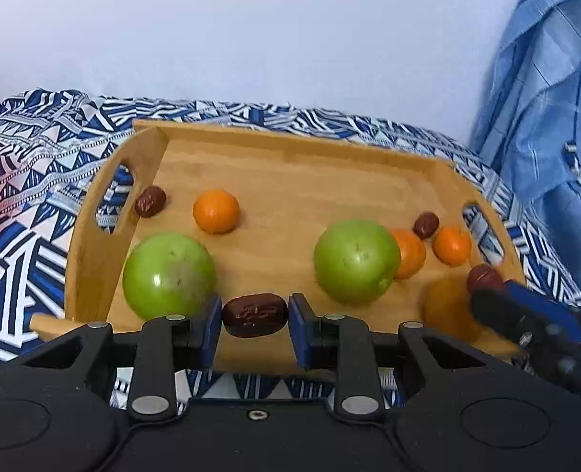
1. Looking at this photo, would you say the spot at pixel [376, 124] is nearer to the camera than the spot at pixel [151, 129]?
No.
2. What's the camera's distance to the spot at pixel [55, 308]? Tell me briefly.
About 8.2 in from the camera.
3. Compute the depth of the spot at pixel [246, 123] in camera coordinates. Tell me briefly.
Its depth is about 17.5 in.
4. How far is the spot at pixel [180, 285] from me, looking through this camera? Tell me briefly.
Looks like 7.0 in.
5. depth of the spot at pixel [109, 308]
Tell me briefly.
The spot at pixel [109, 308] sits about 8.2 in away.
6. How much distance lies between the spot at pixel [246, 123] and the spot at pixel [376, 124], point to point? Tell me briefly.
About 8.6 in apart.
